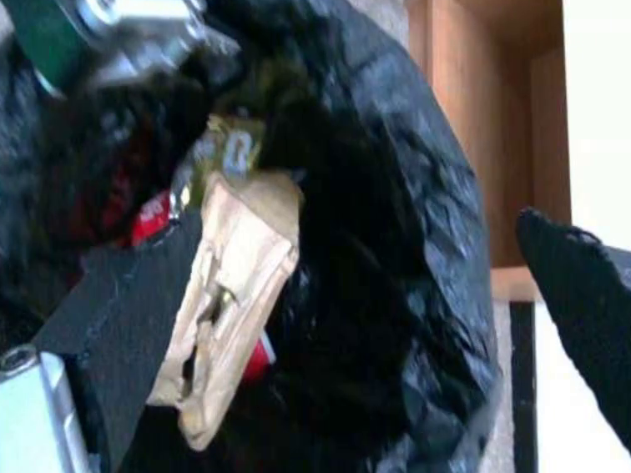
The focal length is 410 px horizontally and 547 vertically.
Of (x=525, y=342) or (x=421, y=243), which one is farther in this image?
(x=525, y=342)

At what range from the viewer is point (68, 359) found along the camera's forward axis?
0.073 m

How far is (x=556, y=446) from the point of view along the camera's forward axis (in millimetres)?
752

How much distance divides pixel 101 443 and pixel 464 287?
6.64 inches

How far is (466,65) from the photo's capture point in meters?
0.710

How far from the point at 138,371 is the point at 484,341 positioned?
0.165 meters

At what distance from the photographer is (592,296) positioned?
0.092 m

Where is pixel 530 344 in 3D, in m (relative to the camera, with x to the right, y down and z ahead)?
(0.433, 0.163, 0.804)

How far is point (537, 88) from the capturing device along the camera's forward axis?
0.820 metres

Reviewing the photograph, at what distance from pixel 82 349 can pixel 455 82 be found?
0.709 metres

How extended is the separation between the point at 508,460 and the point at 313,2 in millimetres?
835

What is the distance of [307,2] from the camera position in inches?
7.18

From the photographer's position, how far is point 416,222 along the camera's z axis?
205mm

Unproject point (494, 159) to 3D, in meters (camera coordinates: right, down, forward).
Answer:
(0.329, -0.106, 0.733)

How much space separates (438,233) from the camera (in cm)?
20.2

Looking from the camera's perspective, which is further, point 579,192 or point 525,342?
point 525,342

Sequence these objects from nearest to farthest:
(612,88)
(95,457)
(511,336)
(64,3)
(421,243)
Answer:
(95,457), (64,3), (421,243), (612,88), (511,336)

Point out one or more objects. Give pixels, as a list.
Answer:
- tan paper (234, 302)
